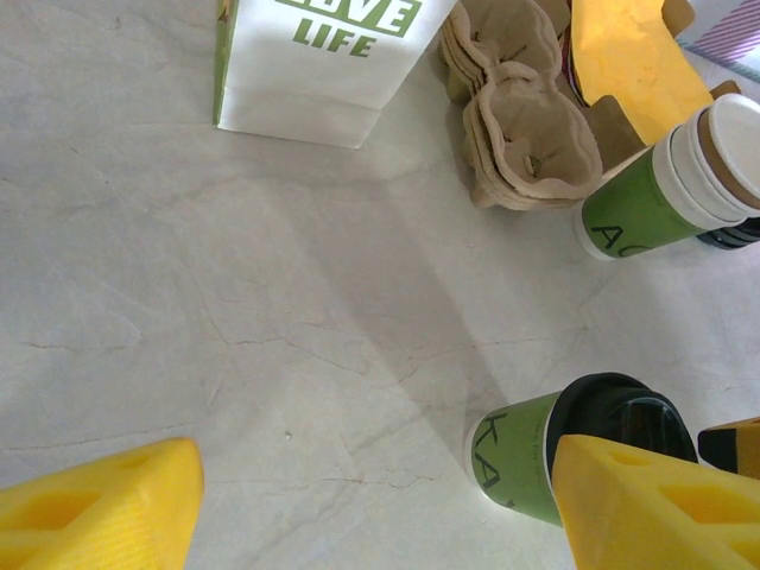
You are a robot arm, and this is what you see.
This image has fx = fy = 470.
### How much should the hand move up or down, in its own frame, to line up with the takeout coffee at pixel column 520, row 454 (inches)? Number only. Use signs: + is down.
+4.9

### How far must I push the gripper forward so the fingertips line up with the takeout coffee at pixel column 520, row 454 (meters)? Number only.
0.123

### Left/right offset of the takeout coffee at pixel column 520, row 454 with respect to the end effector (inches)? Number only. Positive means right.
+3.2

